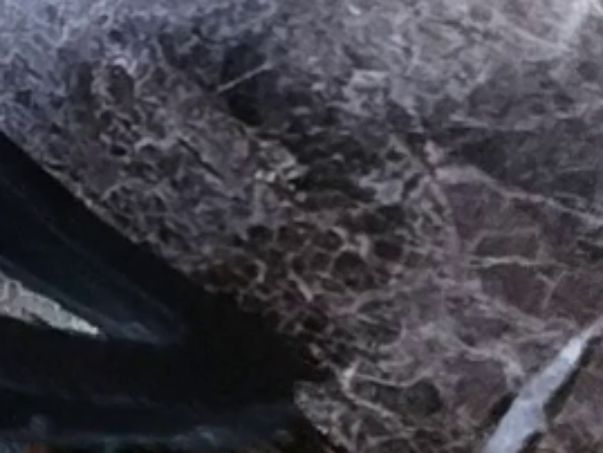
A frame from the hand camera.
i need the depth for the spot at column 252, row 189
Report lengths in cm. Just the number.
9.3
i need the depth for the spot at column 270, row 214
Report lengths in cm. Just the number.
9.2
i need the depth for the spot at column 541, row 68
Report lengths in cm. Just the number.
6.7
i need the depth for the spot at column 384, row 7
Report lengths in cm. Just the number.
7.6
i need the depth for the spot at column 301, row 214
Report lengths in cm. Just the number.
9.0
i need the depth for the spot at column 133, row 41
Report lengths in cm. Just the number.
10.0
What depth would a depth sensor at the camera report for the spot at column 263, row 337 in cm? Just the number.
9.3
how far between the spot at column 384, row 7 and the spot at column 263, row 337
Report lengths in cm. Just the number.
4.2
